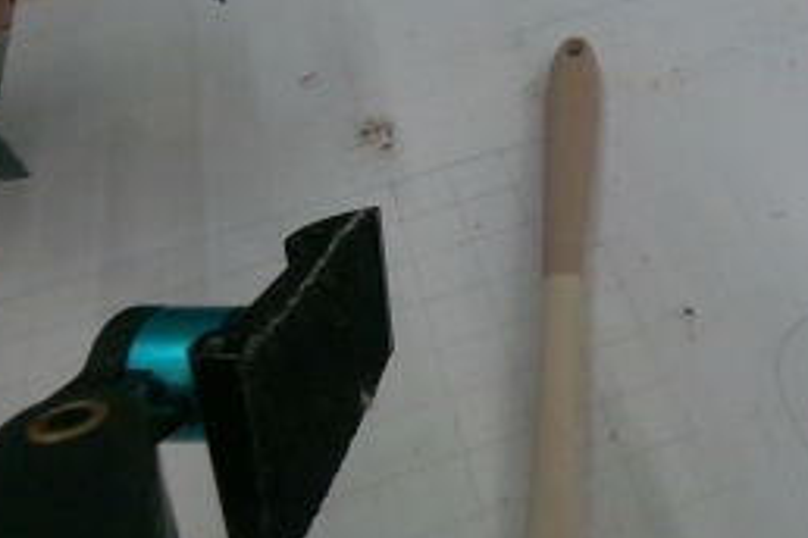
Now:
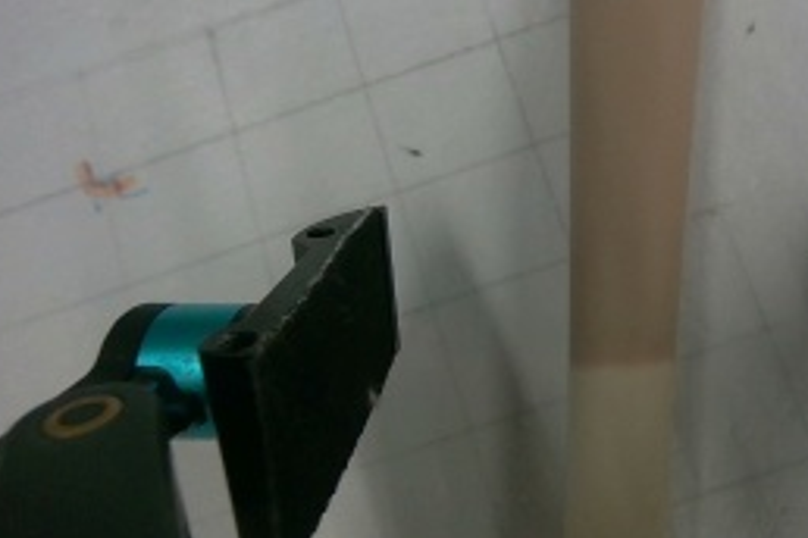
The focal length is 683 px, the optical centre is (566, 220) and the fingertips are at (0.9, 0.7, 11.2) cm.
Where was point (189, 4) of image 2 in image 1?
[383, 174]
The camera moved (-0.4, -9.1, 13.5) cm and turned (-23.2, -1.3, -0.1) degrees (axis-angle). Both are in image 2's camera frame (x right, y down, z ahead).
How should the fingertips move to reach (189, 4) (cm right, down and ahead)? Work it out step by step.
In image 1: (383, 174)
Lens distortion: small
Corrected for the turn = (383, 174) rotated by (23.2, 1.3, 0.1) degrees = (379, -128)
Shift in x = 379 - 189 = 190 px
Pixels from centre = 379 - 566 = -187 px
Depth = (focal length * move right - pixels from centre * move ahead) / shift = (683 * (-0.4) - (-187) * 13.5) / 190 = (-273.2 - (-2524.5)) / 190 = 2251.3 / 190 = 11.8 cm
Right of the camera = (x - centre x) * depth / focal length = (189 - 566) * 11.8 / 683 = -6.5 cm
Down from the camera = (y - centre y) * depth / focal length = (4 - 220) * 11.8 / 683 = -3.7 cm
Offset = (right, down, depth) - fingertips = (-6.5, -3.7, 11.8) - (0.9, 0.7, 11.2) = (-7.4, -4.4, 0.6) cm
Between the fingers? no
